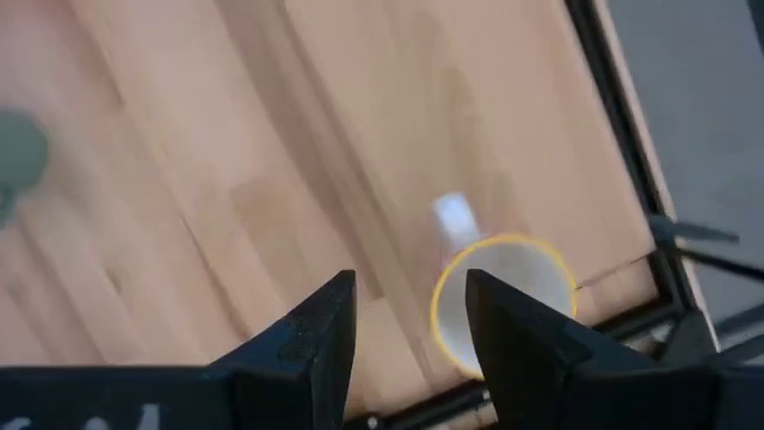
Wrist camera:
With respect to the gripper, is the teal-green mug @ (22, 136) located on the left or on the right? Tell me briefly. Measured against the claw, the teal-green mug @ (22, 136) lies left.
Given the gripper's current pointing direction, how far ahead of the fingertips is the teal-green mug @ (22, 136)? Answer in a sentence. The fingertips would draw even with the teal-green mug @ (22, 136) after a forward move of 23 cm.
